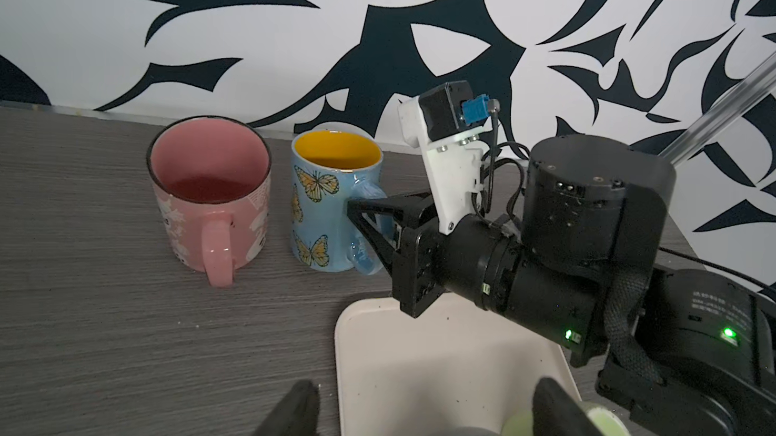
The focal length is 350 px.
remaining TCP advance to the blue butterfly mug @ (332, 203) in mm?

202

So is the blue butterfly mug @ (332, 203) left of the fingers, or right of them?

left

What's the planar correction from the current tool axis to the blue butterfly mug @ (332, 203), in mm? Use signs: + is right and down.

(-73, 47)

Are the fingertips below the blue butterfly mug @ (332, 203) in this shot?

yes

